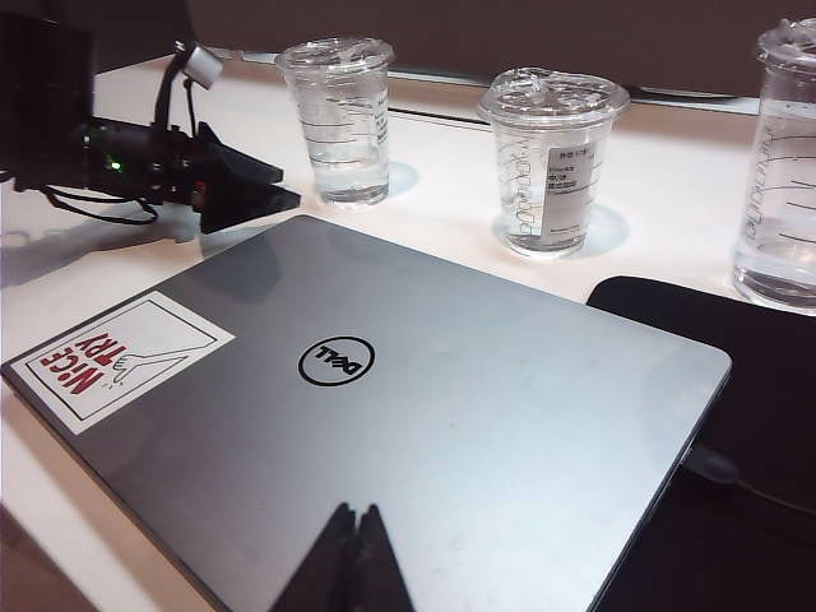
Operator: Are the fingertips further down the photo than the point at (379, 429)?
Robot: Yep.
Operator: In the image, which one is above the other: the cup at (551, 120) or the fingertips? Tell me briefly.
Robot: In the image, the cup at (551, 120) is above the fingertips.
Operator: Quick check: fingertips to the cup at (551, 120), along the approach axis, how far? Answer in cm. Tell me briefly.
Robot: The cup at (551, 120) is 29.4 cm ahead.
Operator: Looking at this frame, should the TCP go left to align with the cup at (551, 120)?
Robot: nope
